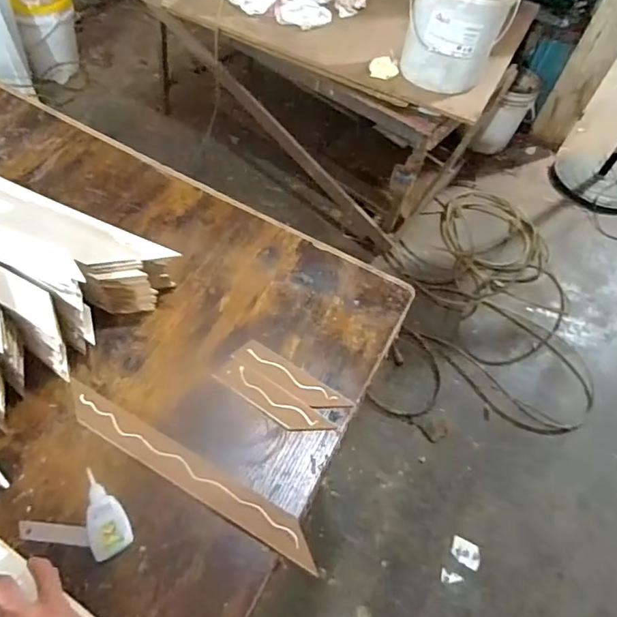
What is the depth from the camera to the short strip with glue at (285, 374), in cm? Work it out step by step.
Opposite edges: (244, 344), (345, 408)
True size parallel to the image plane ≈ 15.8 cm
Size in pixels = √((345 − 244)² + (408 − 344)²) = 120 px
Focal length ≈ 510 px
Distance = focal length × true size / size in pixels = 510 × 15.8 / 120 = 67.2 cm
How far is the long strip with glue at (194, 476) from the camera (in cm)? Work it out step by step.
Opposite edges: (71, 396), (310, 552)
True size parallel to the image plane ≈ 33.2 cm
Size in pixels = √((310 − 71)² + (552 − 396)²) = 285 px
Distance = focal length × true size / size in pixels = 510 × 33.2 / 285 = 59.4 cm
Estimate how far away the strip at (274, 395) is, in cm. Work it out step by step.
Opposite edges: (225, 363), (328, 431)
True size parallel to the image plane ≈ 15.8 cm
Size in pixels = √((328 − 225)² + (431 − 363)²) = 123 px
Distance = focal length × true size / size in pixels = 510 × 15.8 / 123 = 65.5 cm
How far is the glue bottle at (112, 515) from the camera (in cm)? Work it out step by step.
Opposite edges: (88, 467), (117, 555)
True size parallel to the image plane ≈ 10.1 cm
Size in pixels = √((117 − 88)² + (555 − 467)²) = 93 px
Distance = focal length × true size / size in pixels = 510 × 10.1 / 93 = 55.4 cm
